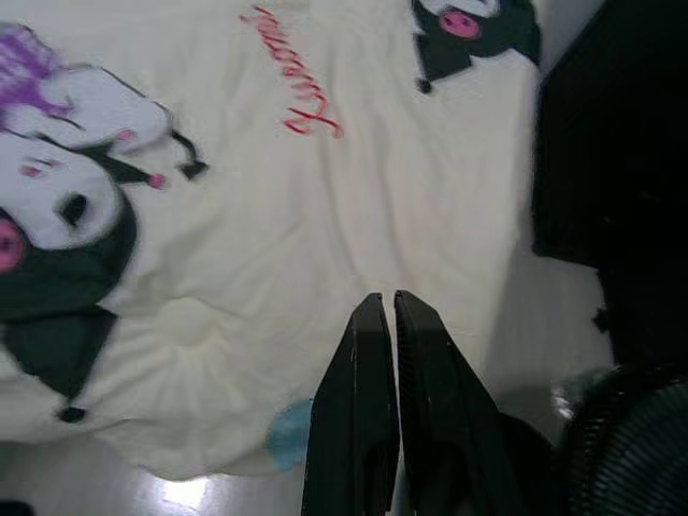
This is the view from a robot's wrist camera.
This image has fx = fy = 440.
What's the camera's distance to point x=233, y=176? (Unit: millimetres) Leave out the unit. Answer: 316
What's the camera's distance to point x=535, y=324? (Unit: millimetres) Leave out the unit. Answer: 921
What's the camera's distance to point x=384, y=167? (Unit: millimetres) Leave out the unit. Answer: 351
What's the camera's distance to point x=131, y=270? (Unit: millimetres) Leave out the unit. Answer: 285
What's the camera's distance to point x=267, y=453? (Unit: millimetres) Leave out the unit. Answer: 318
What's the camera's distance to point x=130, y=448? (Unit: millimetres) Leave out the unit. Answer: 321
